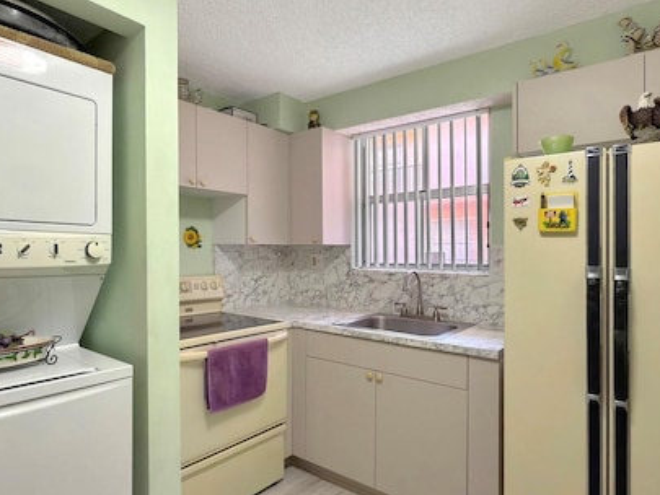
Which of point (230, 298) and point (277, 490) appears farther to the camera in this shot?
point (230, 298)

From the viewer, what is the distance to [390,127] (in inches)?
118

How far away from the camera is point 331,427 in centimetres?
243

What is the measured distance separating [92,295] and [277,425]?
1.40 meters

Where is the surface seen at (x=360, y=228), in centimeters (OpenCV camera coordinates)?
(21, -14, 315)

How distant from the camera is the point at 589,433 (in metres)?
1.56

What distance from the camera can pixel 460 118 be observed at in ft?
8.93

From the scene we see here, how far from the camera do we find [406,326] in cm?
279

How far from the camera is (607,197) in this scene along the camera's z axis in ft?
5.05

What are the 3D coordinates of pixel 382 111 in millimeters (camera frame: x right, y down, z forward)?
(325, -894, 2849)

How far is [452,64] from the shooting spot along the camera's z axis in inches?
101

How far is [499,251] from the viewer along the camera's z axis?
8.51 feet

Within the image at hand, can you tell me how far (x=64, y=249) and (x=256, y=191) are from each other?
164cm

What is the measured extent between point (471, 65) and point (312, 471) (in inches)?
99.8

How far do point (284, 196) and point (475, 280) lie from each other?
1.37m

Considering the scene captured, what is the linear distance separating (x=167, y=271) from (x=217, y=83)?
1.82 metres

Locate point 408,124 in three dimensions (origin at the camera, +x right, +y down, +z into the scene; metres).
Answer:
(0.51, -0.83, 2.93)

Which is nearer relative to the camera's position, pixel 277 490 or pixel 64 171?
pixel 64 171

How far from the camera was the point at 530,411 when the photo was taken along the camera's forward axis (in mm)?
1672

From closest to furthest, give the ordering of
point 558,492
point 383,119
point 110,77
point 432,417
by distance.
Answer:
point 110,77
point 558,492
point 432,417
point 383,119

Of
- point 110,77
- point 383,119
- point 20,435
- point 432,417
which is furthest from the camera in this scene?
point 383,119

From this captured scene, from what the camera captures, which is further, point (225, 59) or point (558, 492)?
point (225, 59)

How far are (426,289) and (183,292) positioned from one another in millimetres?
1539
